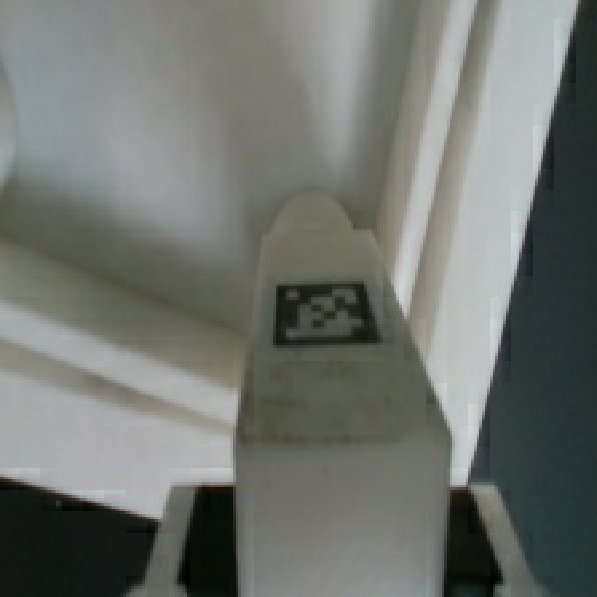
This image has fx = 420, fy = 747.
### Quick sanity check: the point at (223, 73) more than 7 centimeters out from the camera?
yep

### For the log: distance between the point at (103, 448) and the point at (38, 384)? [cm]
2.1 centimeters

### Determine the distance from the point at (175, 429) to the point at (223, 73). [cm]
6.5 centimeters

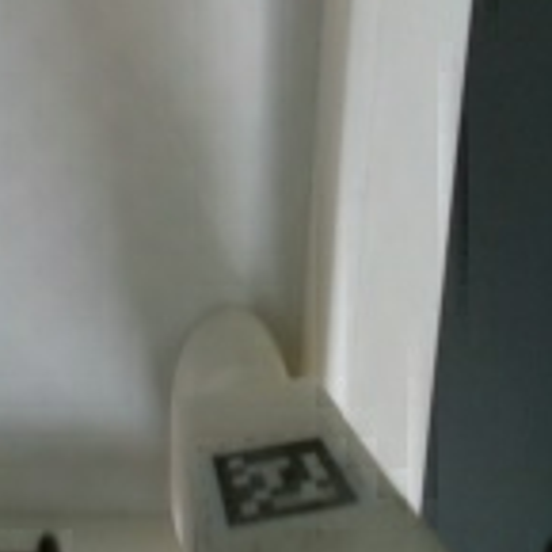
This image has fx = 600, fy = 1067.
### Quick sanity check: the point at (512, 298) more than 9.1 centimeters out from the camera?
yep

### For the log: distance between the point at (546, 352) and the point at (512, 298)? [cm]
1.6 centimeters

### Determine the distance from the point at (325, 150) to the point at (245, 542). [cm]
7.9 centimeters

